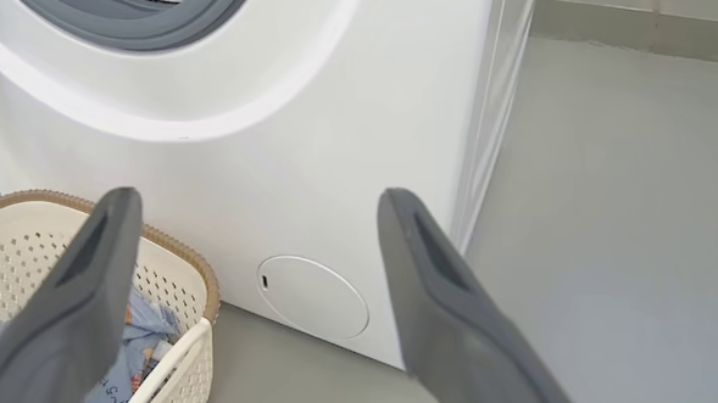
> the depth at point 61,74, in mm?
491 millimeters
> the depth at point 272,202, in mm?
478 millimeters
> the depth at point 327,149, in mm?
422 millimeters
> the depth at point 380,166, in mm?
414 millimeters
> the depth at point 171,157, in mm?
486 millimeters
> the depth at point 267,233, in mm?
503 millimeters
